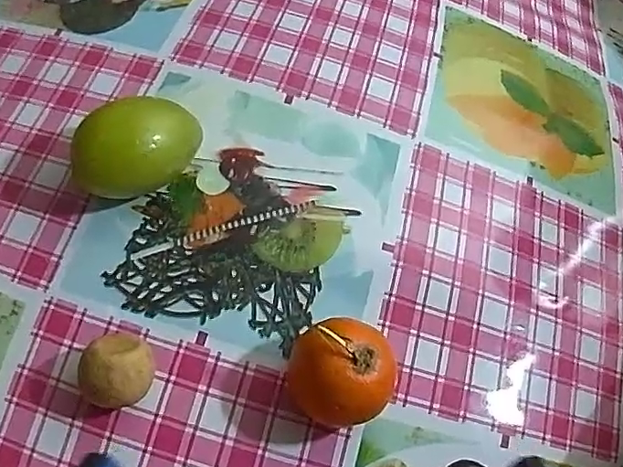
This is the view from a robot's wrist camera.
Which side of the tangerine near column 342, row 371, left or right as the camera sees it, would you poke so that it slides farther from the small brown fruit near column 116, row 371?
left
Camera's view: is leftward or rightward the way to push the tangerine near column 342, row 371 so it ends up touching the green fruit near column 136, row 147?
leftward
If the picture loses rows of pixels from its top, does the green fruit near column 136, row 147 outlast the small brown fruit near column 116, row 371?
no
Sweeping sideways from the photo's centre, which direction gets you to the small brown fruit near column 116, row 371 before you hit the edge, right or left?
left
